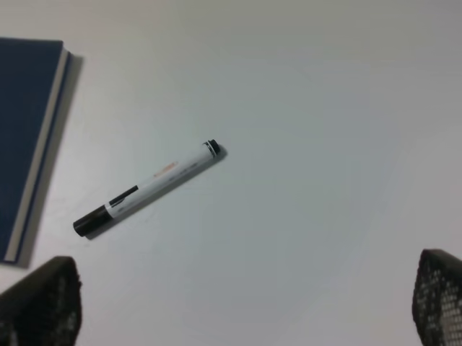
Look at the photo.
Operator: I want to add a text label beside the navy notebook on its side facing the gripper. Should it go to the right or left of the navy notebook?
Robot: right
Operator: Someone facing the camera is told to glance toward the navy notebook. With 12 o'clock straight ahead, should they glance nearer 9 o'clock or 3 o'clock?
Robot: 3 o'clock
